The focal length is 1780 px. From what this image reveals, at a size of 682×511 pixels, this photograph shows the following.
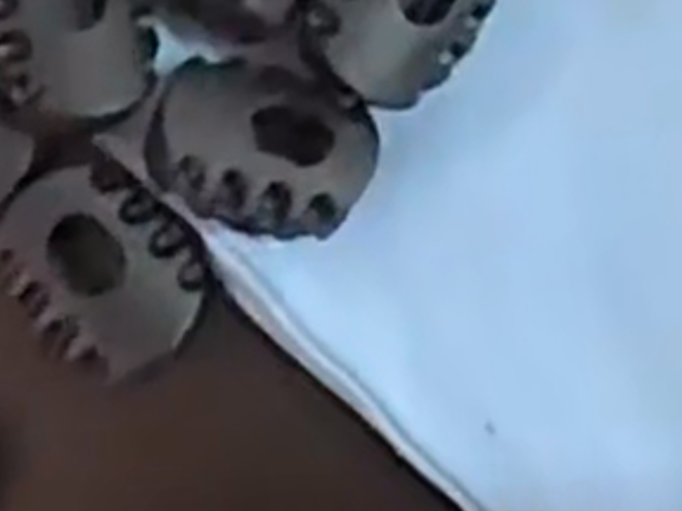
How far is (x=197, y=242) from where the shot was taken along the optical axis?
17.7cm

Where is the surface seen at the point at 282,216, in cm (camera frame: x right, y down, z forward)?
(-0.6, -0.4, 17.1)

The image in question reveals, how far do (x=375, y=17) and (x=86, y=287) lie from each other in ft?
0.13

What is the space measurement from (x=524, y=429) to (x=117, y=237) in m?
0.04

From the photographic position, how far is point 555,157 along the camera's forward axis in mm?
182

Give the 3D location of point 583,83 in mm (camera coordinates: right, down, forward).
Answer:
(24, -17, 182)

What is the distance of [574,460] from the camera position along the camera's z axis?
18.1 cm

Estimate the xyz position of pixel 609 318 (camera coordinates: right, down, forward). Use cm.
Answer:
(2.7, 0.6, 18.3)

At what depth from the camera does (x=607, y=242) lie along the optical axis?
0.18 meters

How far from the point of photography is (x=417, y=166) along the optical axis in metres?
0.18

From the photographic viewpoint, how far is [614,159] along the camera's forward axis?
18.3cm

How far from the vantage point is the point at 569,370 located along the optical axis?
7.16 inches

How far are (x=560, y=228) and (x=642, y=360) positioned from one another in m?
0.02

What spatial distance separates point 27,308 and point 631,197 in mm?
62

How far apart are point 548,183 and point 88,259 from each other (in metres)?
0.05

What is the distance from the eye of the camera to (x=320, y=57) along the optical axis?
0.17 meters

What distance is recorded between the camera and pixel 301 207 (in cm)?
17.1
